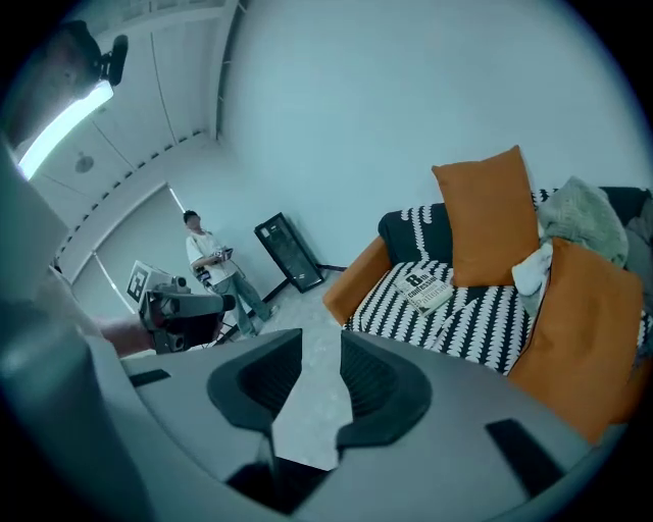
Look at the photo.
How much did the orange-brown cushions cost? The photo can't tell us what they cost.
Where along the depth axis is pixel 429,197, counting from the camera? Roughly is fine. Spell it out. Seventy-five centimetres.
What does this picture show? A wide, fisheye view past a gripper's dark jaws shows a pale room with a couch holding cushions and a patterned cover, and a person standing near the far wall.
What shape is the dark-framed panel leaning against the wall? It is rectangular.
